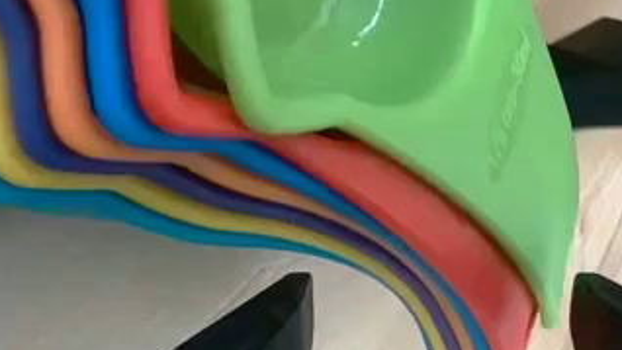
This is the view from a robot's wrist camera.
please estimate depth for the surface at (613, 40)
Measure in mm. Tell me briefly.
Looks like 154 mm.
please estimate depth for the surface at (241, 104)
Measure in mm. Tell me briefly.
Looks like 70 mm.
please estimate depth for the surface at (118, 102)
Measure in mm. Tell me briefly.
Looks like 71 mm.
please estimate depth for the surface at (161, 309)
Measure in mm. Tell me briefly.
Looks like 139 mm.
